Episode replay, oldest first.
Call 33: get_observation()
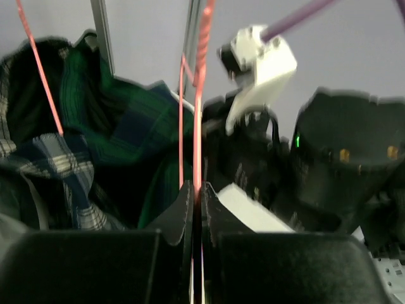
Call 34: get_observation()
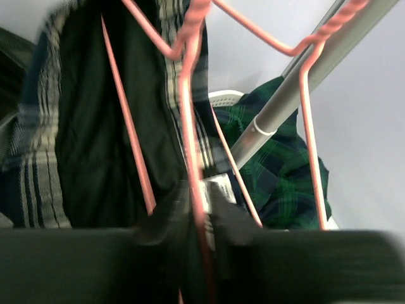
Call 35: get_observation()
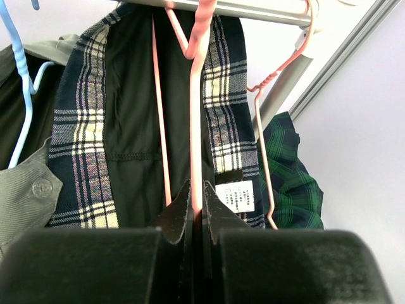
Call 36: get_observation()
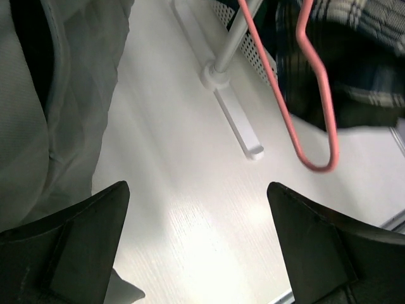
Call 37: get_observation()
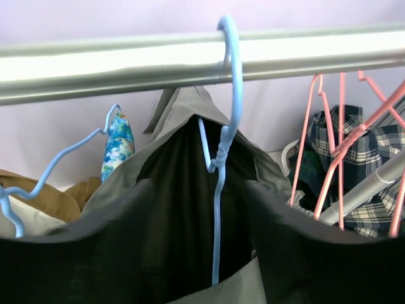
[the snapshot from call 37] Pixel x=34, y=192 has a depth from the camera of 28.9cm.
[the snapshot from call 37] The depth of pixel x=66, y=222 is 31.9cm.
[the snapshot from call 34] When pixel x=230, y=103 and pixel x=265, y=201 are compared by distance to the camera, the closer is pixel x=265, y=201.
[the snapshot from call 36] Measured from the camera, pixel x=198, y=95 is 49.2cm away.
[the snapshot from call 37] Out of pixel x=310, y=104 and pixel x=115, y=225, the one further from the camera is pixel x=310, y=104.
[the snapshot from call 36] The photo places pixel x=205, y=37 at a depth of 50.5cm.
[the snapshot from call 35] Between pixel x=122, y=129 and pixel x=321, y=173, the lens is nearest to pixel x=122, y=129.
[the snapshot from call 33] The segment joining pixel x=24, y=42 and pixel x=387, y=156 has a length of 70.6cm.
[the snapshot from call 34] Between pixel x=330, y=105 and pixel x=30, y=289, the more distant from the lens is pixel x=330, y=105.
